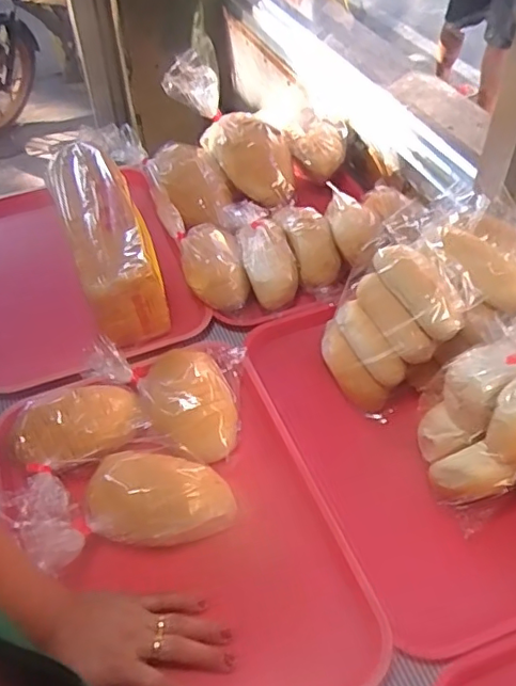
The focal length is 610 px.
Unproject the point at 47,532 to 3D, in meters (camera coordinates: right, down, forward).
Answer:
(-0.193, 0.174, 0.557)

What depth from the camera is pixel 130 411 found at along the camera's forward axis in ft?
2.110

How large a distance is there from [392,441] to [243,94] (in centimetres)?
96.2

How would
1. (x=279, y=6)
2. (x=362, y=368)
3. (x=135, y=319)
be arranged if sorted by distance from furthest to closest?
1. (x=279, y=6)
2. (x=135, y=319)
3. (x=362, y=368)

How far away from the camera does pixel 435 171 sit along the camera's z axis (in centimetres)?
80.9

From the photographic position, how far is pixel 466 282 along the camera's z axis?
620 millimetres

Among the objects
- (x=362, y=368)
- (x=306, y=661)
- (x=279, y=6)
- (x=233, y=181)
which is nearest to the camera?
(x=306, y=661)

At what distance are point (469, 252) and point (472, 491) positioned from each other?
24.3cm

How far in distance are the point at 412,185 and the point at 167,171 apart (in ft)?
1.154

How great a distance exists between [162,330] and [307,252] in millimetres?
208

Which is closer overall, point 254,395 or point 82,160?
point 254,395

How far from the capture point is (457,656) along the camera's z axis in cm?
51.6

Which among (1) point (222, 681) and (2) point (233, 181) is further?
(2) point (233, 181)

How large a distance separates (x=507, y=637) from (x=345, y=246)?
446 mm

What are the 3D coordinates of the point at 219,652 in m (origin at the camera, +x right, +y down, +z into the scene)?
(-0.033, 0.262, 0.522)

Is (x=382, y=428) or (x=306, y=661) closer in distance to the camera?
(x=306, y=661)

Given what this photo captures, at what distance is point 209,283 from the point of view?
29.85 inches

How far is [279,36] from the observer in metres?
1.188

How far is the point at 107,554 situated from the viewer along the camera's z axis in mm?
593

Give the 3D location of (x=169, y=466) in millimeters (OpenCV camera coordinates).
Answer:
(-85, 119, 588)

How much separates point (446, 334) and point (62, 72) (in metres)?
2.307

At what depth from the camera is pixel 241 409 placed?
0.689 m

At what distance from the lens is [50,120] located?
252.0 cm
